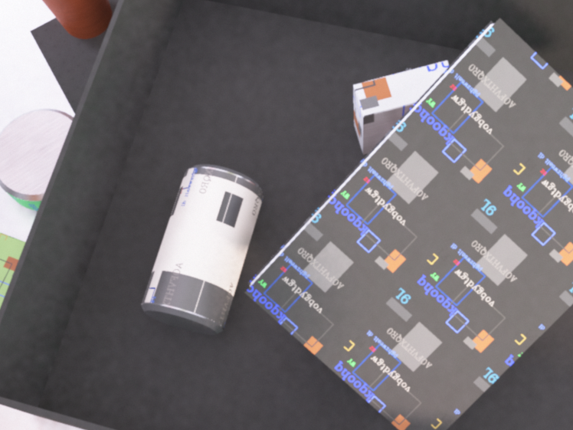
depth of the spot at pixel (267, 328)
about 695 mm
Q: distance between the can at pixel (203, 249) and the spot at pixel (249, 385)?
about 116 mm
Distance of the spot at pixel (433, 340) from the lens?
about 589 mm
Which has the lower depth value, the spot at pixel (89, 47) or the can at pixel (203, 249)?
the can at pixel (203, 249)
